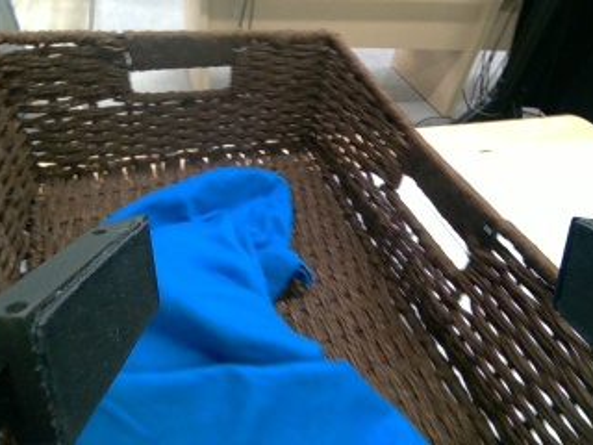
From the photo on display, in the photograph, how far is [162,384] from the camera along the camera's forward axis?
194mm

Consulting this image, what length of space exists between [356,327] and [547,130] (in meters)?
0.47

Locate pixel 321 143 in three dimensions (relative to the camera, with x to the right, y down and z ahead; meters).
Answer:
(0.025, -0.077, 0.391)

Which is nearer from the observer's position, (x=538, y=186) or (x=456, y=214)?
(x=456, y=214)

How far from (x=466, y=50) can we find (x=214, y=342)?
6.246ft

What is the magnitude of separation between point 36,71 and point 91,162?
81 millimetres

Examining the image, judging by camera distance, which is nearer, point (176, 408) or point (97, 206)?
point (176, 408)

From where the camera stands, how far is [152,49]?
0.997 feet

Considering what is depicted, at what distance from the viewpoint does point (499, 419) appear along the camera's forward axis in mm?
223

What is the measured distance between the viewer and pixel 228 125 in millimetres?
373

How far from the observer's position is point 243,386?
0.637 ft

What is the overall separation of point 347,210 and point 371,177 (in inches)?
1.86

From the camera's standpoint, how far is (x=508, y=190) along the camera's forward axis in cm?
42.8

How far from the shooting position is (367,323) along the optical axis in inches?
11.07

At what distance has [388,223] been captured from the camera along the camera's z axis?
299mm

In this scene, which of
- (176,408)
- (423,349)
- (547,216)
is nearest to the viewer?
(176,408)

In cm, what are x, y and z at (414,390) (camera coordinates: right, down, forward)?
(7.4, 10.6, 25.0)

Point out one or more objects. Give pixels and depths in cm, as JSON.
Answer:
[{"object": "blue cloth", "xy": [227, 306], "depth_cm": 22.7}]
